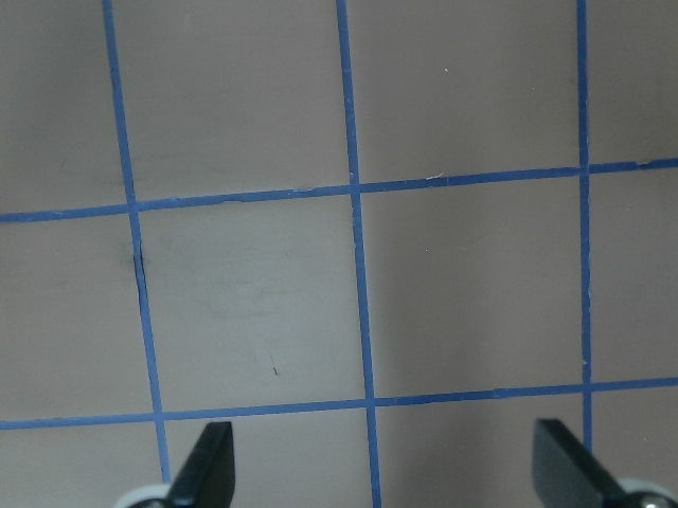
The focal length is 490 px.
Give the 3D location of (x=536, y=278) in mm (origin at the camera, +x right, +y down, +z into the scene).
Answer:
(208, 28, 527)

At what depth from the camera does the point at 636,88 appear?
50.2cm

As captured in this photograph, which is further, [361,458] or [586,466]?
[361,458]

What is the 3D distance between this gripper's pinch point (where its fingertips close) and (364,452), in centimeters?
43.0

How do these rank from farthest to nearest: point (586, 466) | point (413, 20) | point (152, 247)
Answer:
point (152, 247)
point (413, 20)
point (586, 466)

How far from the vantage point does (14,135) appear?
0.52 meters

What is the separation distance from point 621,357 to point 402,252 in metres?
0.27

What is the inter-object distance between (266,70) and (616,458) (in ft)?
1.88

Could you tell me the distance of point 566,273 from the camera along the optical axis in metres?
0.53

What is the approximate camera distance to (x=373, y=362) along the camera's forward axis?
54.3 centimetres

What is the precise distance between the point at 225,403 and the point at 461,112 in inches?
16.12

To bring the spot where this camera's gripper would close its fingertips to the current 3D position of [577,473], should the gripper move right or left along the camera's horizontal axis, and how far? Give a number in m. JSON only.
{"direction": "right", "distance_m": 0.045}

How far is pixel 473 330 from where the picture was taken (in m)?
0.54

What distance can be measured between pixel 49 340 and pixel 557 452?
57.3cm

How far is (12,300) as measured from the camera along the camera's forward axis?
1.785 ft

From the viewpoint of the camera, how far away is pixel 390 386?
54.6 cm

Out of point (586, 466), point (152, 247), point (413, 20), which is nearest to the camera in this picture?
point (586, 466)

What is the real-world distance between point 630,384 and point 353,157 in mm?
394

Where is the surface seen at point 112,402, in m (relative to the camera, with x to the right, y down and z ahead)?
(-0.262, 0.170, 0.556)

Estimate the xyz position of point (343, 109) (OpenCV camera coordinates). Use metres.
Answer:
(0.000, -0.150, 0.511)

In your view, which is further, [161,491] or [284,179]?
[161,491]

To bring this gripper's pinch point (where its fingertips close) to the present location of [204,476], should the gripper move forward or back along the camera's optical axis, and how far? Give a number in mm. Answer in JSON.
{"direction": "back", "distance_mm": 44}

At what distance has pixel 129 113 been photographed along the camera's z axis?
0.52m

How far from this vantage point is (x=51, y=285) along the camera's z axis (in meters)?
0.54

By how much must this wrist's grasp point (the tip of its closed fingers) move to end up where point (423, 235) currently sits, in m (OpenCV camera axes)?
(0.073, -0.077, 0.365)

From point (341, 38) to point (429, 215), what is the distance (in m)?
0.20
